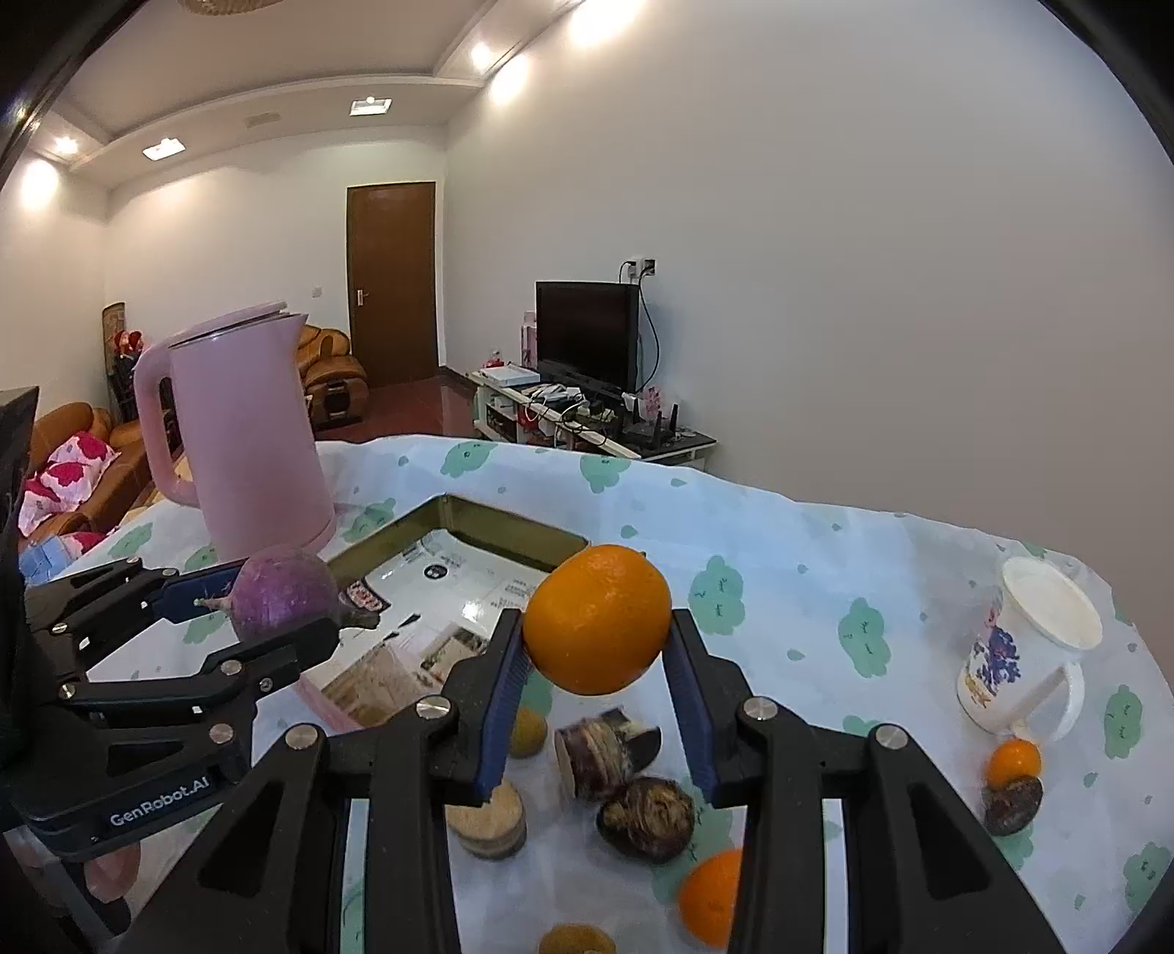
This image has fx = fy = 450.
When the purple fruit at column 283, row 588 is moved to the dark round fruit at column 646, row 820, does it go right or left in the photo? Right.
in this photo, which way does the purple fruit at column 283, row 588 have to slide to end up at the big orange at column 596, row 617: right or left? Right.
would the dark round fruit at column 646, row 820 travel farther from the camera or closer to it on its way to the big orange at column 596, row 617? Closer.
